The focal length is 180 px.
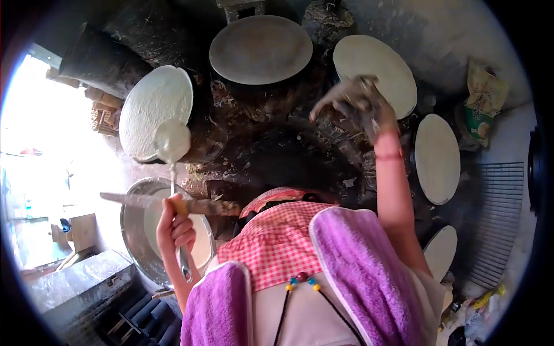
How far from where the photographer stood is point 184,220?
29.4cm

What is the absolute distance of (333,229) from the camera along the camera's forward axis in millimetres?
242

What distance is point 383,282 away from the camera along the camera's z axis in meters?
0.136

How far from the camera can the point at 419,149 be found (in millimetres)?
491

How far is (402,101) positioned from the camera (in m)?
0.495

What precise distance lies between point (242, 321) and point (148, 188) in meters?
0.747

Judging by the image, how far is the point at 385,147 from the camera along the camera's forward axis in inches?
12.02

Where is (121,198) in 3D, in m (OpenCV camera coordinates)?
(-0.353, 0.064, 0.301)

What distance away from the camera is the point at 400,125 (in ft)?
2.059

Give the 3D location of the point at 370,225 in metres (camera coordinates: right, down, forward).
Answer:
(0.158, 0.086, 0.242)

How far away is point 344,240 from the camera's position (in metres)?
0.216

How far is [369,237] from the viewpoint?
0.214 meters

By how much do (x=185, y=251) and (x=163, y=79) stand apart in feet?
2.008

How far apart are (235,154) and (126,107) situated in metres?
0.906

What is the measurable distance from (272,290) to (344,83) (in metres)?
0.442

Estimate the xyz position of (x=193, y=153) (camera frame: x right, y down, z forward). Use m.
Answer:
(-0.352, -0.080, 0.737)

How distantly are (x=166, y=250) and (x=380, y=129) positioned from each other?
1.588 ft
